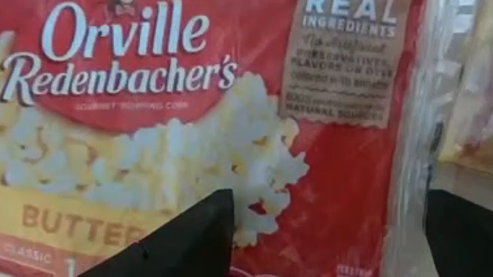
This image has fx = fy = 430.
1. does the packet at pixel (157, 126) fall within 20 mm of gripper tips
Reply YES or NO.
NO
